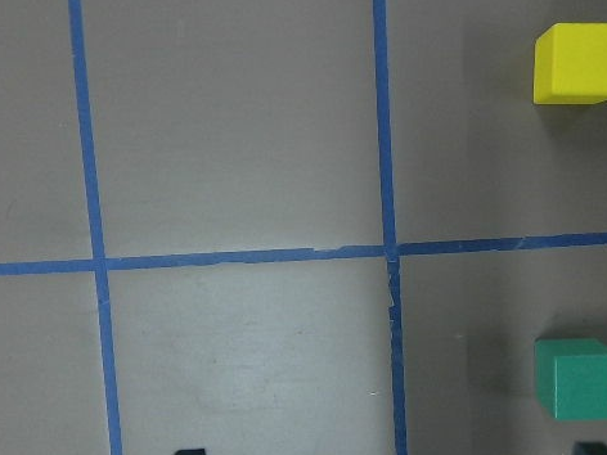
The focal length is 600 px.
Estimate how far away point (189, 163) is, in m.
0.479
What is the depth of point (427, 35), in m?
0.465
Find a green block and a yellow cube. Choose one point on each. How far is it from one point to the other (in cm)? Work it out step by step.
Green block: at (576, 370), depth ≈ 43.7 cm
Yellow cube: at (580, 55), depth ≈ 41.8 cm
Gap in the image plane ≈ 22.5 cm
Depth gap = 43.7 − 41.8 = 1.9 cm
Straight-line distance = √(gap in the image plane² + depth gap²) = √(22.5² + 1.9²) = 22.6 cm
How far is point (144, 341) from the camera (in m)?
0.495
